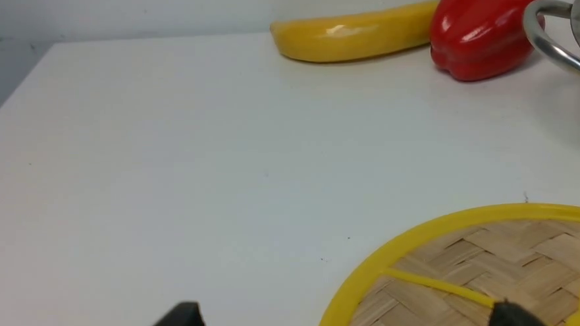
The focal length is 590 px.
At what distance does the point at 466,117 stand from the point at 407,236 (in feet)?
0.440

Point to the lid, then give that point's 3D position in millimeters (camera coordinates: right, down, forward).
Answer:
[536,268], at (112, 48, 260)

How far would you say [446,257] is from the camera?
275mm

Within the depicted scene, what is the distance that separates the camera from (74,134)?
0.427m

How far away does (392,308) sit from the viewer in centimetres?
25.3

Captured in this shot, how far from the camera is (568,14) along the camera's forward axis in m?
0.359

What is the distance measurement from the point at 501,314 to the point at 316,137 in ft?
0.969

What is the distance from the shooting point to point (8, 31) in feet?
1.872

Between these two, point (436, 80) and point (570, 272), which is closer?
point (570, 272)

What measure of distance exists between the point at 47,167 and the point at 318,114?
18.1 centimetres

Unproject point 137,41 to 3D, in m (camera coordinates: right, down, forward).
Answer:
(-0.134, -0.108, 0.549)

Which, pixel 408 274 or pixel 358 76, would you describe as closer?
pixel 408 274

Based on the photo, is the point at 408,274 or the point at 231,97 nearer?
the point at 408,274

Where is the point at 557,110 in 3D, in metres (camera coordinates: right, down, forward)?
(0.178, -0.035, 0.386)

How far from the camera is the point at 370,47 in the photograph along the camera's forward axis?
46.2 centimetres

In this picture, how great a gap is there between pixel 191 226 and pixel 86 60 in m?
0.248

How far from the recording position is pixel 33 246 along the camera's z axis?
336 millimetres

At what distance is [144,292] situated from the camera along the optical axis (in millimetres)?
300
